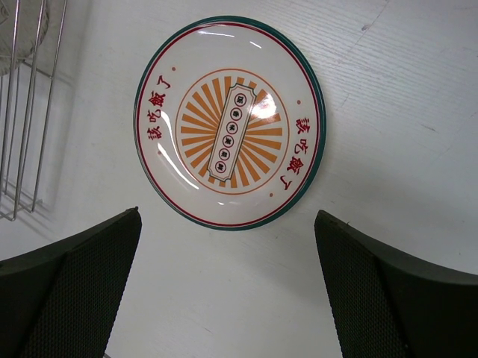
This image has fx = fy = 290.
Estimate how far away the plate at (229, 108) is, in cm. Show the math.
Actual size ≈ 19.1 cm
Edges: (229, 16), (229, 229)
Size in pixels = 229 − 16 = 213 px
Distance from the camera = focal length × actual size ÷ size in pixels = 290 × 19.1 ÷ 213 = 26.0 cm
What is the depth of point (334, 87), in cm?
25.2
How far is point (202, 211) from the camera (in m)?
0.296
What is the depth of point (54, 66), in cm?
36.3
